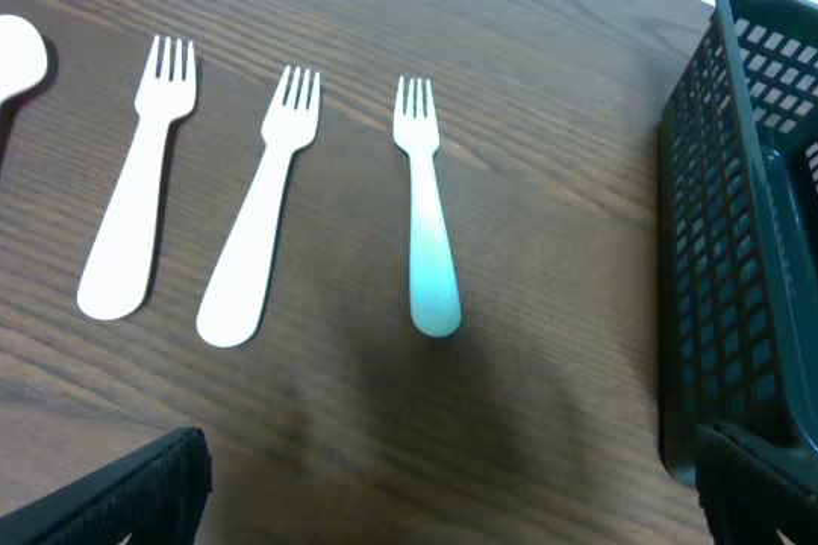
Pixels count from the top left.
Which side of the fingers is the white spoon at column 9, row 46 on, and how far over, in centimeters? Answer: 21.7 cm left
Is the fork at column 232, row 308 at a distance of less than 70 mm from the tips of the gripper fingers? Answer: no
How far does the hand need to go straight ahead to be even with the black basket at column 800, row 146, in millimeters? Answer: 276 mm
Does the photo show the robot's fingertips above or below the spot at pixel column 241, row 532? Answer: above
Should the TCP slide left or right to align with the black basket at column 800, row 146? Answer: right
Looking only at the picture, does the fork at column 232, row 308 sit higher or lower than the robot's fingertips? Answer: higher
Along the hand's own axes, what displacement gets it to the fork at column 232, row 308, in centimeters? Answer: 9.2 cm left, 2.8 cm down, 10.1 cm forward
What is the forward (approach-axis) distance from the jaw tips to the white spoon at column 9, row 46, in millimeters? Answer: 188 mm
